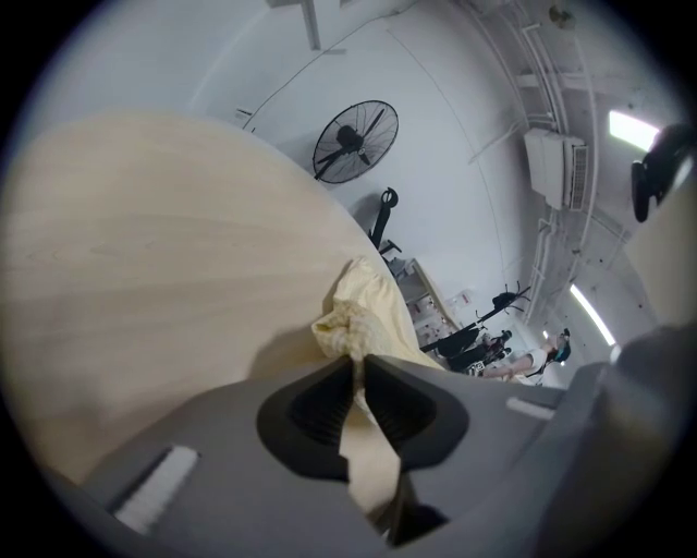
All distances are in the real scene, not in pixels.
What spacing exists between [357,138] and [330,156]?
25.2cm

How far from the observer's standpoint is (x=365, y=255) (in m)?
0.549

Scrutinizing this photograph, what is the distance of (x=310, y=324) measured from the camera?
0.657 ft

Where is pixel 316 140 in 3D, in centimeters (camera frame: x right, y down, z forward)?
(-32.8, -125.9, 123.7)

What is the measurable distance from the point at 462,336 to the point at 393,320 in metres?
1.947

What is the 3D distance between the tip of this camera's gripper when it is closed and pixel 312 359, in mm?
90

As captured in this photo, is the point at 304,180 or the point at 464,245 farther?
the point at 464,245

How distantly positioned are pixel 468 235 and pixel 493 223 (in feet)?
1.630

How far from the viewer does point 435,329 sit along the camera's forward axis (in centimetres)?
309.5

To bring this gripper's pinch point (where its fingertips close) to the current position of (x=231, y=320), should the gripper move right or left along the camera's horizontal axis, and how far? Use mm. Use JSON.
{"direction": "left", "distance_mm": 117}

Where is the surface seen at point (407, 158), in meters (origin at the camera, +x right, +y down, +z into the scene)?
(0.572, -1.212, 1.425)

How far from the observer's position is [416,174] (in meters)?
1.544

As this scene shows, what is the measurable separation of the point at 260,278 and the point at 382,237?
1996 millimetres

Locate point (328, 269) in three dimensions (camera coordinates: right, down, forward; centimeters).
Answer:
(-4.5, -1.3, 30.7)

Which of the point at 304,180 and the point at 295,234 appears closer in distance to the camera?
the point at 295,234

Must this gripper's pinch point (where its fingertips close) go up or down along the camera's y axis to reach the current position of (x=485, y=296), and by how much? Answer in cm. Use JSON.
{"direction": "down", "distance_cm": 45.0}

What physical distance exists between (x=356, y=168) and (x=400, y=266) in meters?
0.993

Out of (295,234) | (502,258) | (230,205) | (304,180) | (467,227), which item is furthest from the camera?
(502,258)

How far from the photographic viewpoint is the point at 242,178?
0.261 meters

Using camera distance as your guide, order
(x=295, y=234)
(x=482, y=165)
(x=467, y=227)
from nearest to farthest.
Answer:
(x=295, y=234)
(x=482, y=165)
(x=467, y=227)

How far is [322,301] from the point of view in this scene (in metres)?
0.244

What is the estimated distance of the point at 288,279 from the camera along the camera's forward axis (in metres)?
0.214

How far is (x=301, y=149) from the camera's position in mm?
1275

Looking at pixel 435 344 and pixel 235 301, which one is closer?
pixel 235 301

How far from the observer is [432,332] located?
10.280ft

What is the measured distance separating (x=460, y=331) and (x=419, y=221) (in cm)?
144.2

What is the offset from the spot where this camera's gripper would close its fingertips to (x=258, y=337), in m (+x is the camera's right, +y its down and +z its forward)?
(-0.097, 0.005, 0.029)
